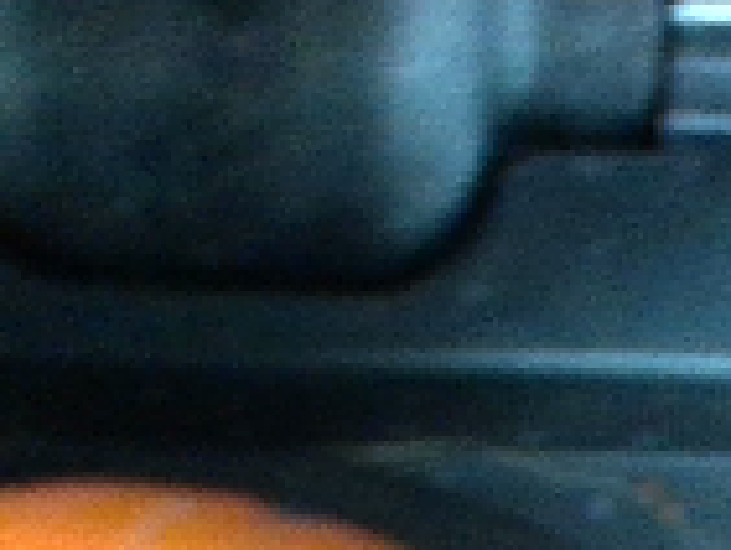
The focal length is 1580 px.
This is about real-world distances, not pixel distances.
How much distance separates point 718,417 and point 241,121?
0.025 meters

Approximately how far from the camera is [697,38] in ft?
0.224

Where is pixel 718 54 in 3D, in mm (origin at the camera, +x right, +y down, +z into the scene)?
(15, -9, 69)

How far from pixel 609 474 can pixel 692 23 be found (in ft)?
0.068

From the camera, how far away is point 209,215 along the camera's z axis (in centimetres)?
6.6

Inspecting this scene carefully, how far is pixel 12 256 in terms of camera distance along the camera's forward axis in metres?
0.066

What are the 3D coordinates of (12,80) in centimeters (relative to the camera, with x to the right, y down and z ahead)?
(-1.4, -0.8, 6.5)

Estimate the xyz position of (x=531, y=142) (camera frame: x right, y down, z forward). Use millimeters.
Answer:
(7, -6, 69)

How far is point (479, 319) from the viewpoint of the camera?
6.6 cm

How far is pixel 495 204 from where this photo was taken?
68mm

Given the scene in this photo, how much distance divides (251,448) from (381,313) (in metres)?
0.010

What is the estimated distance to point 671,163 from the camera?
6.9cm

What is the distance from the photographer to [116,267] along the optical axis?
6.6 cm

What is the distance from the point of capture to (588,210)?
0.224 feet

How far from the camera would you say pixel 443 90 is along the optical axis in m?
0.066
